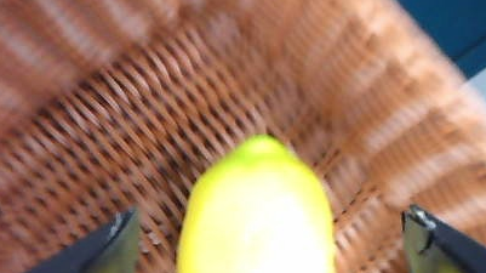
the basket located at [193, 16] from fingertips, gripper axes ... Left 0.039 m / up 0.024 m / forward 0.154 m
measured depth of the lemon located at [257, 238] ... 0.180 m
the lemon located at [257, 238] lateral offset from the fingertips ... Left 0.006 m
